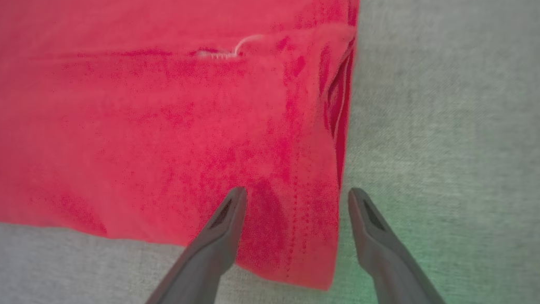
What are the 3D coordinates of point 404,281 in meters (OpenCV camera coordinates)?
(0.035, 0.034, 0.063)

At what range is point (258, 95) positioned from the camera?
0.13 meters

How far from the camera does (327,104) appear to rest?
114 mm

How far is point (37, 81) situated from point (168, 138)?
9.3 cm

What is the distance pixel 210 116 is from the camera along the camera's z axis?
13.0cm

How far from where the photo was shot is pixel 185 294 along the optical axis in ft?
0.21

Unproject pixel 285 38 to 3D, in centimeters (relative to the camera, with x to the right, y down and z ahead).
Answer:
(0.8, -5.7, 12.8)

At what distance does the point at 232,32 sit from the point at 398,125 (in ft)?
0.32

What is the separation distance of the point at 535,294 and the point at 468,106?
3.34 inches

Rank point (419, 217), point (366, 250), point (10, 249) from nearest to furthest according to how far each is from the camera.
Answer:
point (366, 250)
point (419, 217)
point (10, 249)

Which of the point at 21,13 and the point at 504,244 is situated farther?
the point at 21,13

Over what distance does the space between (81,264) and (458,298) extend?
17.8 centimetres

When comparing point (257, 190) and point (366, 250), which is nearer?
point (366, 250)

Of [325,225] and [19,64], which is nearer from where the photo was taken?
[325,225]

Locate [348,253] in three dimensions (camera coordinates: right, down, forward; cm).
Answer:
(3.4, 4.4, 10.9)

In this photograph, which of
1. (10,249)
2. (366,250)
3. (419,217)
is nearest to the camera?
(366,250)

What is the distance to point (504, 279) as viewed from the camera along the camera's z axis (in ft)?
0.32

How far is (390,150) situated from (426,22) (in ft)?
0.24

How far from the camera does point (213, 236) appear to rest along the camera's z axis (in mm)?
82

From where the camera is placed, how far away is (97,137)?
141mm

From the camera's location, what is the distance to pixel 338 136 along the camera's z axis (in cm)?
11.8

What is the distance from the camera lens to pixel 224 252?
82 millimetres

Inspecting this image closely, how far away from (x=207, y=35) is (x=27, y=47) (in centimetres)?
11.9
